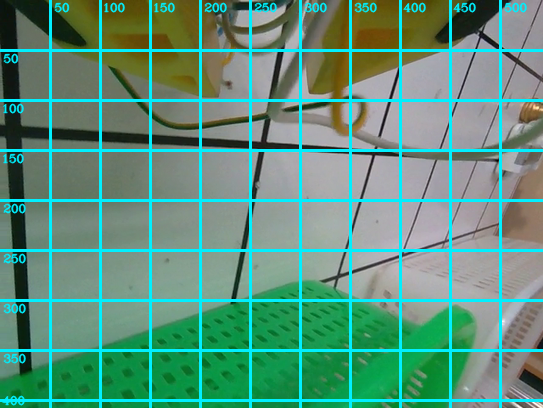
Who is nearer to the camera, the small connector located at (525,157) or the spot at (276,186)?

The spot at (276,186)

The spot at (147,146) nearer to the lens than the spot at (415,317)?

Yes

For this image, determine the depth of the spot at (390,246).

30.4 centimetres

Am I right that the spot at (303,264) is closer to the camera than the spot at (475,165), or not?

Yes

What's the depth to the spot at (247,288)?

20.0 centimetres

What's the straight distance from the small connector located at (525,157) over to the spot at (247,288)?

37.4 centimetres

